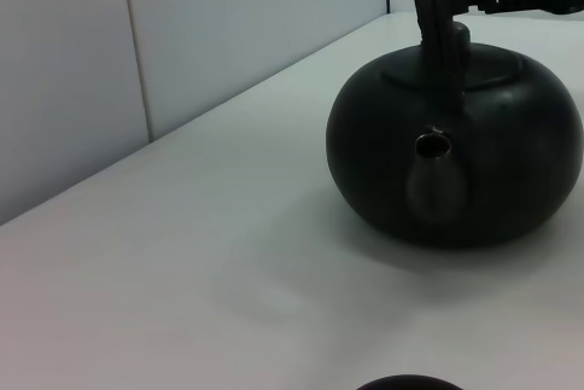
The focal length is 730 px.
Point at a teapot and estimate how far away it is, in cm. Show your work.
Position in the image: (456, 135)
Edges: (342, 194), (511, 50)
Span in the image = sqrt((511 - 342)^2 + (194 - 50)^2) = 222 px
Real span: about 11.3 cm
Distance = focal length * real span / span in the image = 730 * 11.3 / 222 = 37.2 cm
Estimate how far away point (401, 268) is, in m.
0.366
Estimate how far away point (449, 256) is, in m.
0.371
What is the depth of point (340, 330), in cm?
32.6
